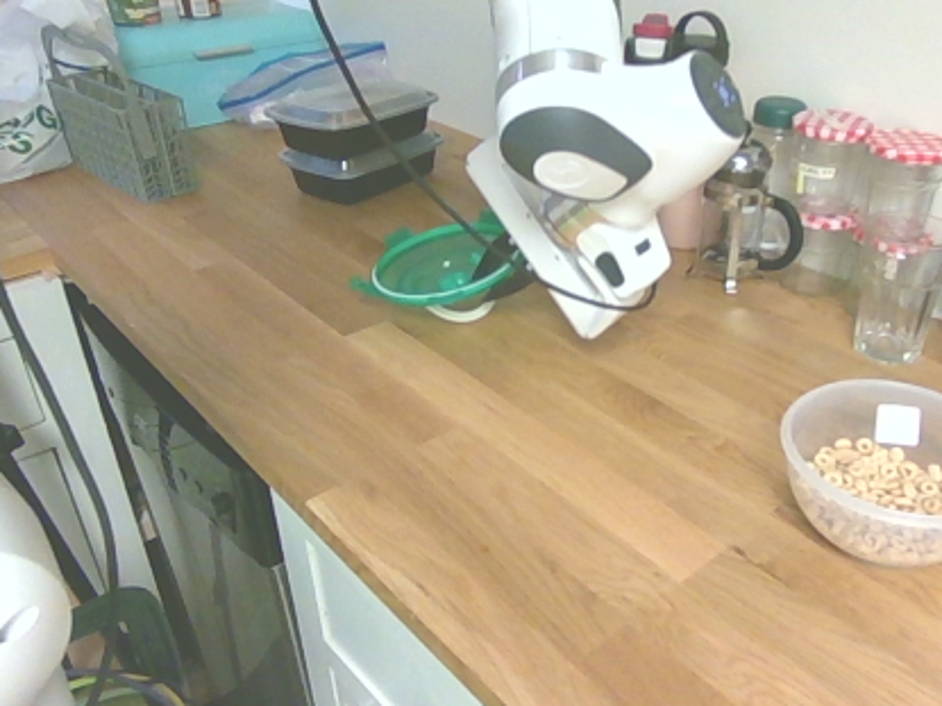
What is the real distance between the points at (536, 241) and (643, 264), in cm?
10.5
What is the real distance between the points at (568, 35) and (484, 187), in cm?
21.4
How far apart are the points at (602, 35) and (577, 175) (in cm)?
10.1
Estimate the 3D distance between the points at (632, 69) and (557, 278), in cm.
22.8
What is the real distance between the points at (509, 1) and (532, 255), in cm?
23.2
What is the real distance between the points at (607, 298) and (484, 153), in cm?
16.8
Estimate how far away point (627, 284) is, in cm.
72.6
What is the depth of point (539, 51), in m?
0.606
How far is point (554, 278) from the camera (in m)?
0.790
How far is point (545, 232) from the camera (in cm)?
77.5
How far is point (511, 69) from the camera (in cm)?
61.5
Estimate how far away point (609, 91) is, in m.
0.599
